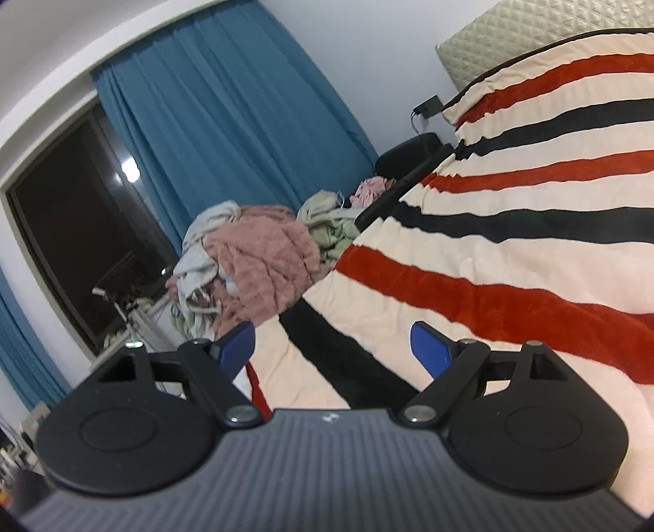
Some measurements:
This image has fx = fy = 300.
Camera distance of pixel (408, 270)? No need to be exact.
About 59 cm

Could you estimate how far pixel (364, 377) is from the camera? No need to be exact.
About 42 cm

Quick sanity check: pixel (453, 8) more than 180 cm out from the camera? (yes/no)
No

What's the length of the vector from pixel (408, 270) to pixel (567, 136)? No need to be exact.
About 53 cm

